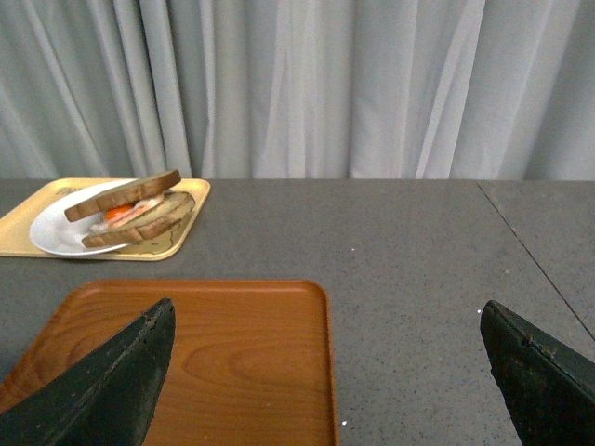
Give the vertical distance between the gripper's pointing direction and the wood tray at pixel column 251, row 381 in the hand-mounted camera view. Report lengths in centimeters. -> down 23.0
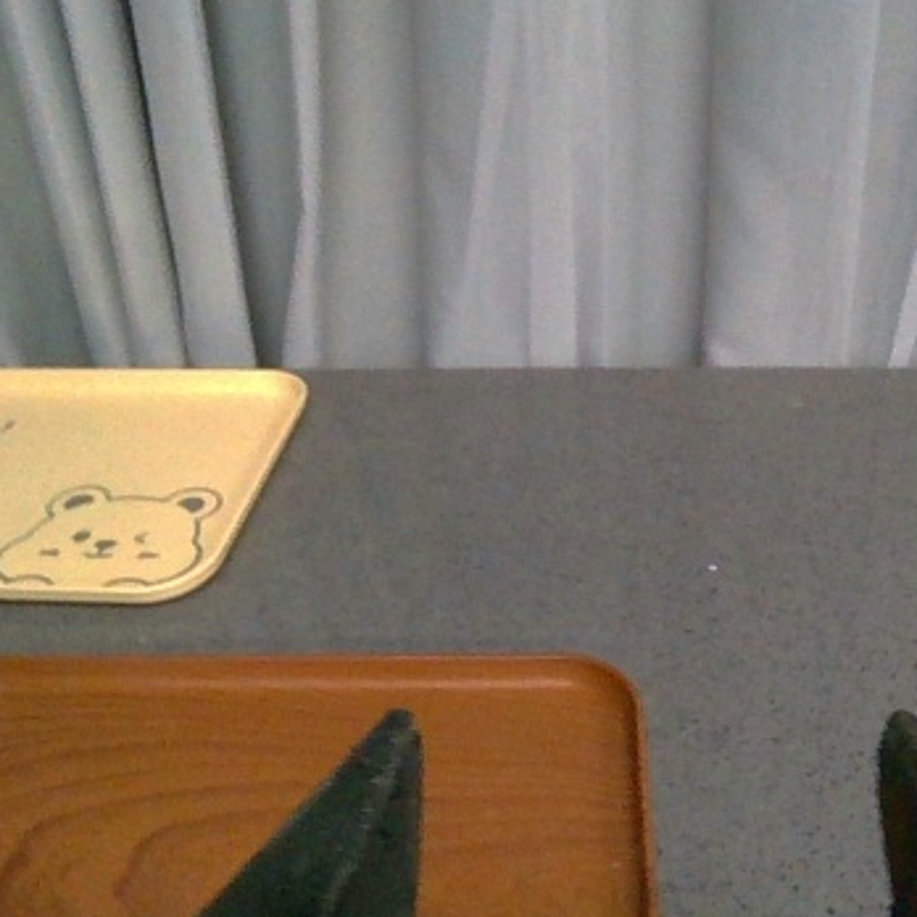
Give the vertical distance between the gripper's pointing direction and the wood tray at pixel column 75, row 802 in the hand-mounted camera view. Report lengths in centimeters. -> down 22.8
